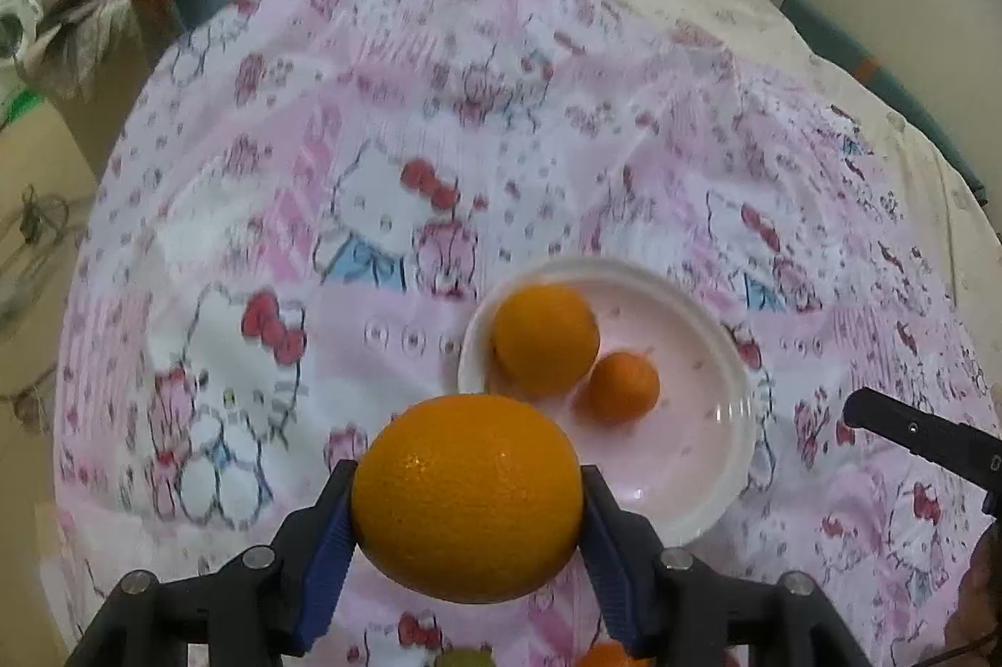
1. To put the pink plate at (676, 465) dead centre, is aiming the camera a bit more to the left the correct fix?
no
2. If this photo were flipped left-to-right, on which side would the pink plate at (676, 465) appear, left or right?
left
